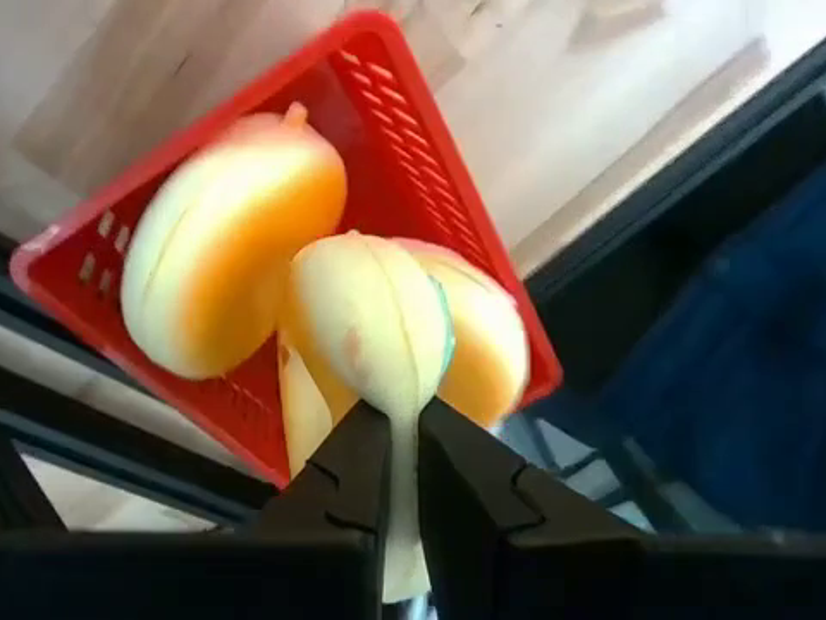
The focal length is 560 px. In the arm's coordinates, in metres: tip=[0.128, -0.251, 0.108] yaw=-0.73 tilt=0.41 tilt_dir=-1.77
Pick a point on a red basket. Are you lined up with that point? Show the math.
Red basket: pixel (388, 95)
Where the gripper would land: (307, 163)
Gap right in the picture: about 0.019 m
Gap up in the picture: about 0.033 m
Picture right, in the arm's axes = (cos(yaw), sin(yaw)) = (cos(-0.73), sin(-0.73)) = (0.745, -0.667)
Picture up, in the arm's axes = (-sin(yaw), cos(yaw)) = (0.667, 0.745)
Move = gap right * picture right + gap up * picture up = 0.019 * (0.745, -0.667) + 0.033 * (0.667, 0.745) = (0.036, 0.012) m
Goal = tip + move = (0.128, -0.251) + (0.036, 0.012) = (0.164, -0.239) m
Distance to move = sqrt(0.036^2 + 0.012^2) = 0.038 m
Lined up (within 0.02 m)? 0.038 >= 0.02, so no
